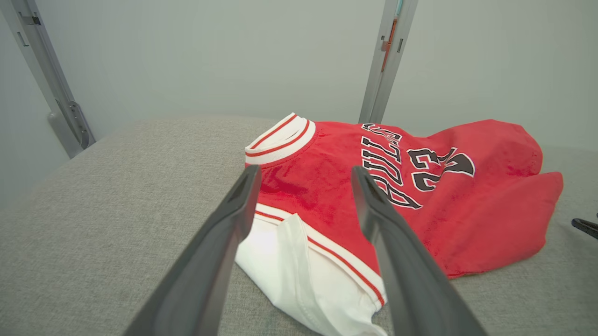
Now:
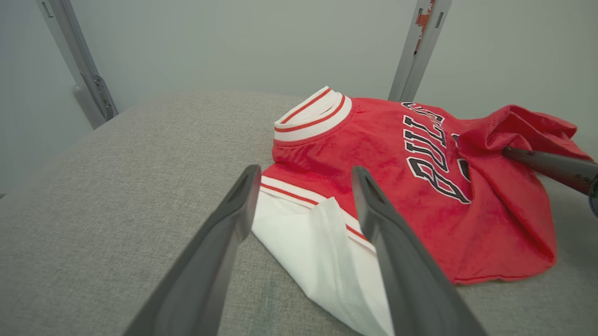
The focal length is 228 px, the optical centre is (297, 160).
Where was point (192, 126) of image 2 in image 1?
[169, 152]
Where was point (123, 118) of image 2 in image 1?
[101, 146]
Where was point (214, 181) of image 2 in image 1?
[189, 204]
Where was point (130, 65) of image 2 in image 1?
[107, 91]
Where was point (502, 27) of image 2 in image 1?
[455, 51]
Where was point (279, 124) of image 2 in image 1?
[249, 149]
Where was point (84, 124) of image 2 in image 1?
[59, 152]
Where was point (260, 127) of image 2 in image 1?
[235, 150]
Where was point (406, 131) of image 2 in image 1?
[364, 151]
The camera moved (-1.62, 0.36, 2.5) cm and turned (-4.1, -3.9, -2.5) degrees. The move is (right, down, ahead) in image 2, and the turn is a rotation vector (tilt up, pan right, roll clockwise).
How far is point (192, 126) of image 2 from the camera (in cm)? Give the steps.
Same point in image 1: (169, 152)
Lens distortion: small
Corrected for the turn = (169, 152) rotated by (4.1, 3.9, 2.5) degrees = (189, 131)
Parallax in y = 131 − 126 = 5 px, too small to triangulate
Estimated depth ≈ 29.7 cm
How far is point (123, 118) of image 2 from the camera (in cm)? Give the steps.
Same point in image 1: (101, 146)
Lens distortion: small
Corrected for the turn = (101, 146) rotated by (4.1, 3.9, 2.5) degrees = (126, 123)
Parallax in y = 123 − 118 = 5 px, too small to triangulate
Estimated depth ≈ 32.6 cm
